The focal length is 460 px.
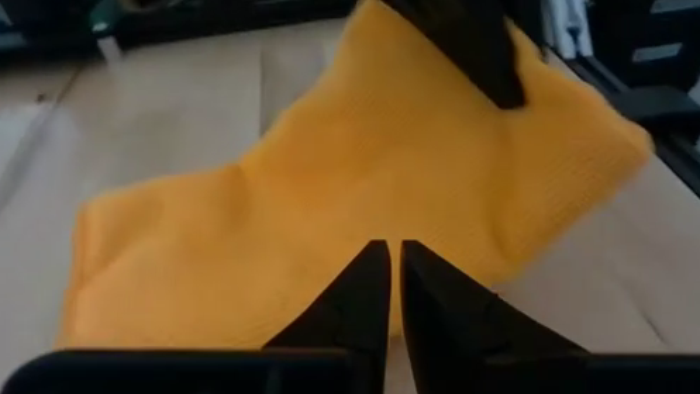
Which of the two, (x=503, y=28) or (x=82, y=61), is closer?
(x=503, y=28)

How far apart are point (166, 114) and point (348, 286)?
24.4cm

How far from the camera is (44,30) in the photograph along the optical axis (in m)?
0.330

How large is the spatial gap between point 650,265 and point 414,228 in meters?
0.103

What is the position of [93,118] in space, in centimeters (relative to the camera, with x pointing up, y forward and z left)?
(4.9, 28.8, 16.1)

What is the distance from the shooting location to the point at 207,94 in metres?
0.297

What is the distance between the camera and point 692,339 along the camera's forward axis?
0.157 metres

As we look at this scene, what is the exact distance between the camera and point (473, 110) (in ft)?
0.488

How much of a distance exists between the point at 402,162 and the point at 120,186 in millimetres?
159

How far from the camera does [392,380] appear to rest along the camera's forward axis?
0.156 meters

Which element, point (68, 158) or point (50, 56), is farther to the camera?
point (50, 56)

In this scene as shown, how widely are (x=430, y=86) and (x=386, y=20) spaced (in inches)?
1.11

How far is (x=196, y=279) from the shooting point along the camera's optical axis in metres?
0.166

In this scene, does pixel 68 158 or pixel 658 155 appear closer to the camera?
pixel 658 155

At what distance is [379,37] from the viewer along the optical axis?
15.7cm

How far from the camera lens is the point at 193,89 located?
303 millimetres

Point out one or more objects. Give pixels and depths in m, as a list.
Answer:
- orange towel [327, 211]: 0.173 m

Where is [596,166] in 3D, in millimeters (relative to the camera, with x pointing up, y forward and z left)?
(9, 129, -71)
